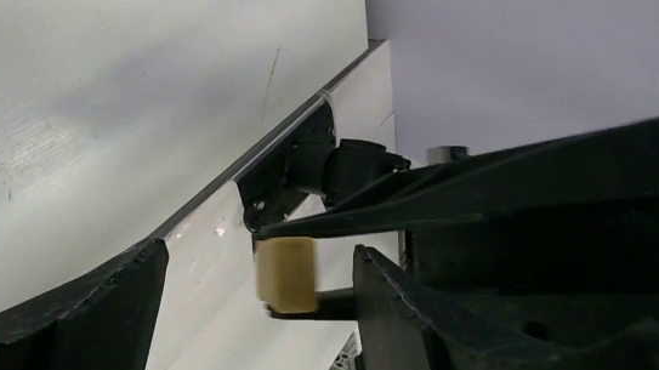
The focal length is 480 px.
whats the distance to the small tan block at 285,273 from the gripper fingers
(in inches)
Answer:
0.5 inches
